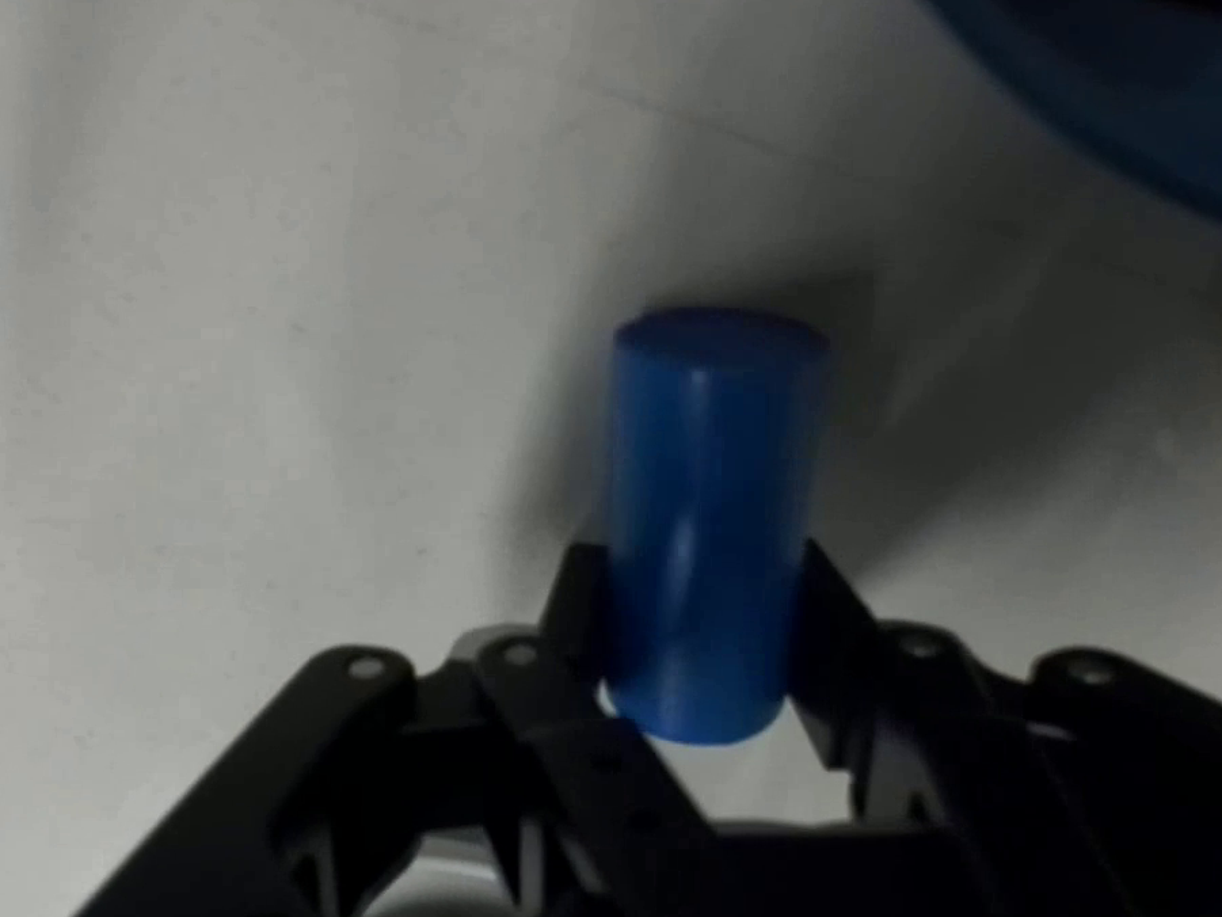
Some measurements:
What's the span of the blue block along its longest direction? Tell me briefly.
Somewhere around 0.065m.
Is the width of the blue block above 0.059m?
No.
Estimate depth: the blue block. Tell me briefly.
About 0.137m.
